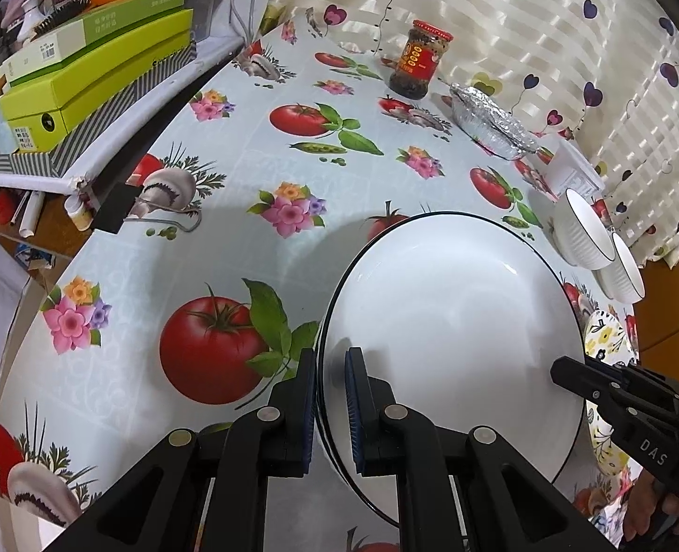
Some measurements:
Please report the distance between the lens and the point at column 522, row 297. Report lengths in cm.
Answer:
17.0 cm
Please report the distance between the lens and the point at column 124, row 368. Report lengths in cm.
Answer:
13.3 cm
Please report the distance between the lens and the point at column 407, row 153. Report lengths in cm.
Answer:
30.2 cm
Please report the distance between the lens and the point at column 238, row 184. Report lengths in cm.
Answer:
22.0 cm
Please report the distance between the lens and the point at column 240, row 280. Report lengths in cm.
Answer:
18.2 cm
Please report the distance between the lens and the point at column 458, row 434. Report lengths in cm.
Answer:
7.1 cm
